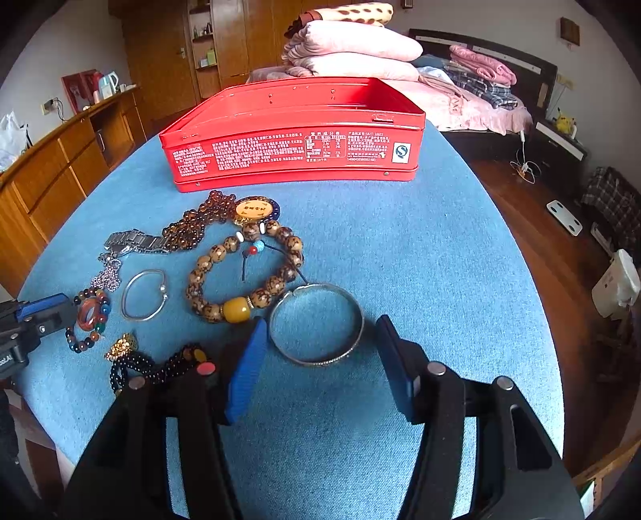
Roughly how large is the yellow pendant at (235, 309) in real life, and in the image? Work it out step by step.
True span ~ 1.3 cm
Edge pixels: (232, 298), (240, 322)
Span in the image = sqrt((240 - 232)**2 + (322 - 298)**2) = 25 px
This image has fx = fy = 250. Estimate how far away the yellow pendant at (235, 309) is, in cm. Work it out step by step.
Depth = focal length * true span / span in the image = 250 * 1.3 / 25 = 13.0 cm
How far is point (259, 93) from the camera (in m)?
0.324
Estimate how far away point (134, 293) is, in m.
0.142
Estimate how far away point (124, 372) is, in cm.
10.0
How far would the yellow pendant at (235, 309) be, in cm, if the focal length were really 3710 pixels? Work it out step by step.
Depth = focal length * true span / span in the image = 3710 * 1.3 / 25 = 192.9 cm
